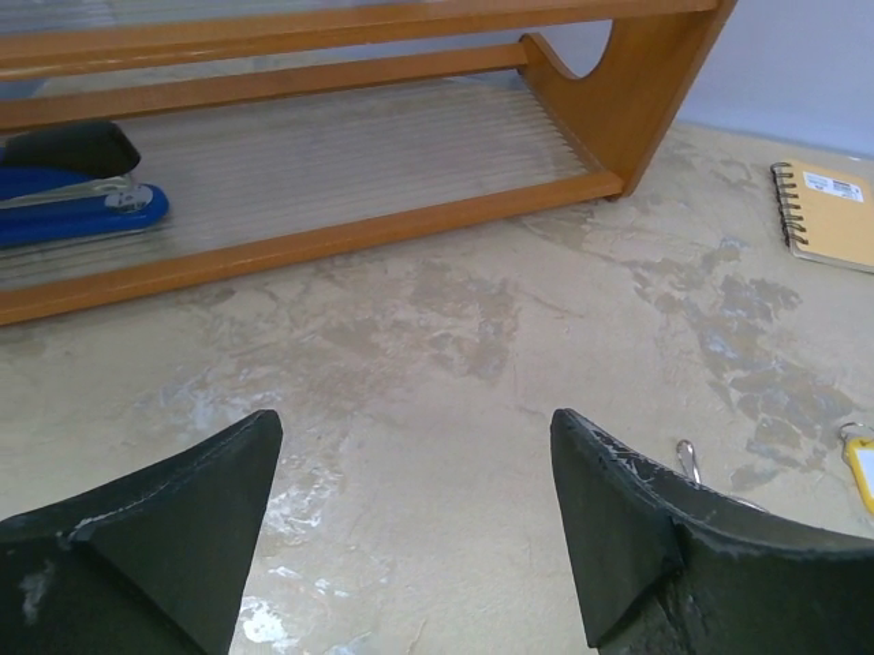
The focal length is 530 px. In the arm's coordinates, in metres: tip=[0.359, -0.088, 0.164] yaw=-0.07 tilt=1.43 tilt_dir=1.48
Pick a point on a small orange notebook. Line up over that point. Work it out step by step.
Small orange notebook: pixel (826, 205)
Spot straight below the gripper: (398, 542)
Gap right in the picture: about 0.338 m
Gap up in the picture: about 0.260 m
Picture right, in the arm's axes = (cos(yaw), sin(yaw)) = (cos(-0.07), sin(-0.07)) = (0.998, -0.070)
Picture up, in the arm's axes = (-sin(yaw), cos(yaw)) = (0.070, 0.998)
Move = gap right * picture right + gap up * picture up = 0.338 * (0.998, -0.070) + 0.260 * (0.070, 0.998) = (0.356, 0.236) m
Goal = tip + move = (0.359, -0.088) + (0.356, 0.236) = (0.715, 0.148) m
Length of the move = sqrt(0.356^2 + 0.236^2) = 0.427 m
Lined up before the move (within 0.02 m)? 0.427 >= 0.02, so no
